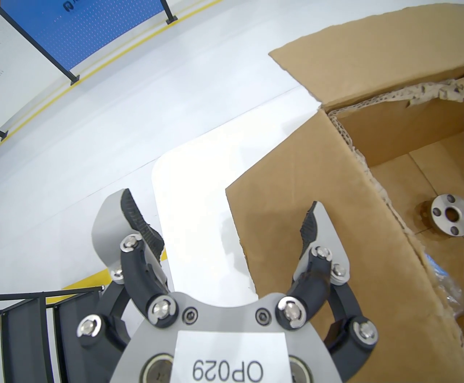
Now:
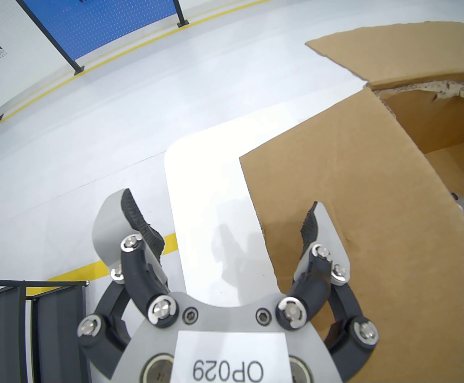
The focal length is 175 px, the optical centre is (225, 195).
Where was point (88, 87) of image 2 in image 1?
[85, 96]
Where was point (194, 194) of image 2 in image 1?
[181, 210]
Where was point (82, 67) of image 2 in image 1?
[77, 76]
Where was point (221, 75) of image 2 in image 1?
[213, 70]
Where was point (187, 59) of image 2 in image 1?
[179, 57]
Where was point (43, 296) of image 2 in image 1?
[63, 303]
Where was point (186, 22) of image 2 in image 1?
[174, 18]
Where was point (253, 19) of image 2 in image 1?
[243, 6]
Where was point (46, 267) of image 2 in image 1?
[64, 275]
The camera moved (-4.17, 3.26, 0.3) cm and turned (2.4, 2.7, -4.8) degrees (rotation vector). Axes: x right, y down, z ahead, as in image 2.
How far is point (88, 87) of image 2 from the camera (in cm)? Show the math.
In image 1: (85, 96)
Lens distortion: too large to triangulate
Depth ≈ 177.6 cm
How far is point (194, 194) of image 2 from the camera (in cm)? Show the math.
In image 1: (181, 210)
Lens distortion: small
Corrected for the turn = (181, 210) rotated by (-2.4, -2.7, 4.8) degrees = (170, 214)
Parallax in x = 170 − 194 = -24 px
Pixels from centre = 170 − 225 = -55 px
Depth = (focal length × move right − pixels from centre × move ahead) ÷ parallax = (175 × (-4.17) − (-55) × 0.3) ÷ (-24) = (-729.75 − (-16.5)) ÷ (-24) = -713.25 ÷ (-24) = 29.7 cm
